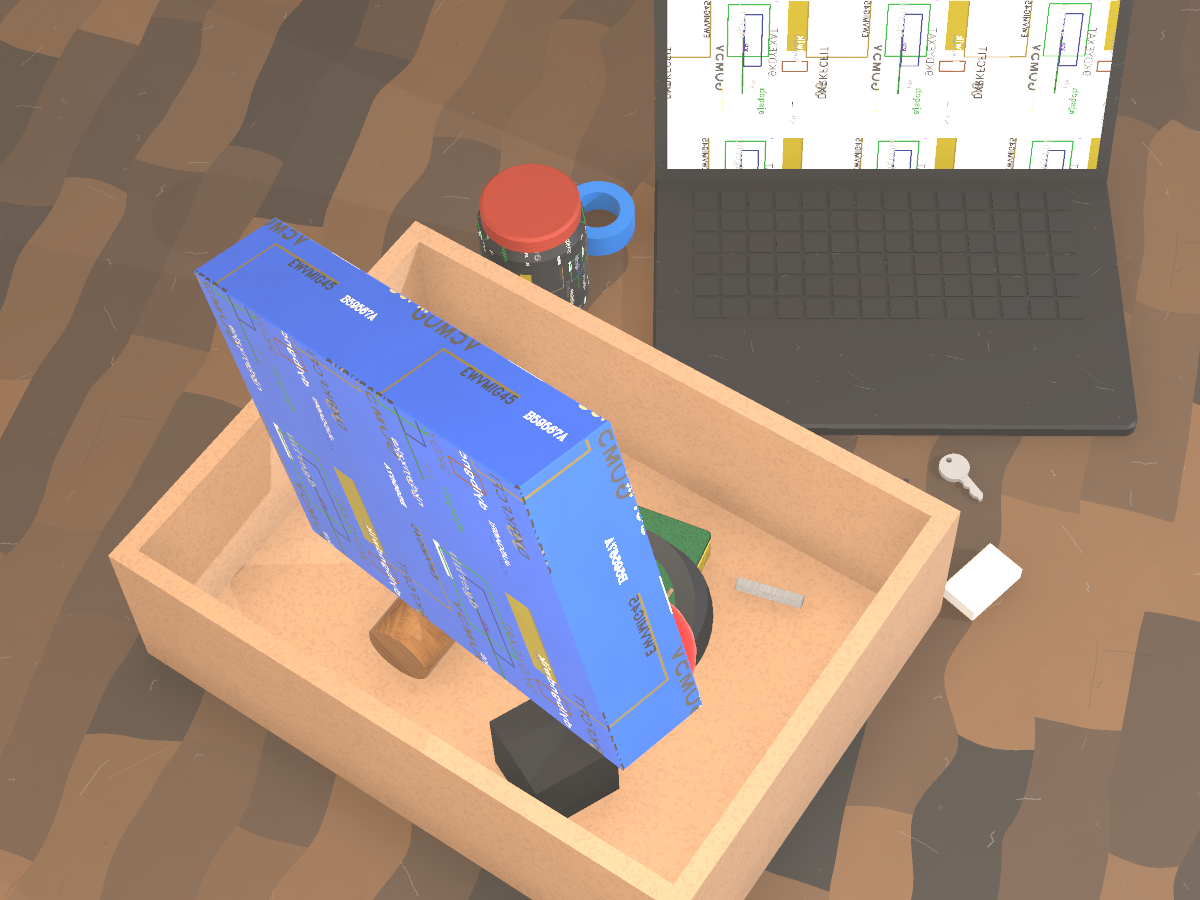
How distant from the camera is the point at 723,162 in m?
1.60

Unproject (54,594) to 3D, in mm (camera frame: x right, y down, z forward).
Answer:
(-350, 93, 1449)

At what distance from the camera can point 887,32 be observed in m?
1.53

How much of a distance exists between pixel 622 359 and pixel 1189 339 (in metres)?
0.41

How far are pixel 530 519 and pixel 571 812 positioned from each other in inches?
13.60

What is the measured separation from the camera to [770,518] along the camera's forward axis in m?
1.44

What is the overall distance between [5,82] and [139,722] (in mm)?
558

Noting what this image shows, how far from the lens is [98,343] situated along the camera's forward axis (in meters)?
1.56

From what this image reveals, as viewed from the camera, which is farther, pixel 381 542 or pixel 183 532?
pixel 183 532

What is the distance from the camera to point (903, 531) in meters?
1.35

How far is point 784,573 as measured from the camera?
1440 mm

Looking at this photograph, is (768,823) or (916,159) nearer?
(768,823)

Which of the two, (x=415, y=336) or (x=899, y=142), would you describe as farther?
(x=899, y=142)

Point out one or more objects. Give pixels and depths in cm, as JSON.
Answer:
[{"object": "box", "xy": [459, 486], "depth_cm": 110.7}]

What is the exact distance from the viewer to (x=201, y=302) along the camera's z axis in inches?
62.01

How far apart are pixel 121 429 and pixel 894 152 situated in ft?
1.86

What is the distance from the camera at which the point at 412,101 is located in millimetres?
1673

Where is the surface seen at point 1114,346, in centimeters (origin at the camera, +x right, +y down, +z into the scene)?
(34.6, -7.0, 151.9)
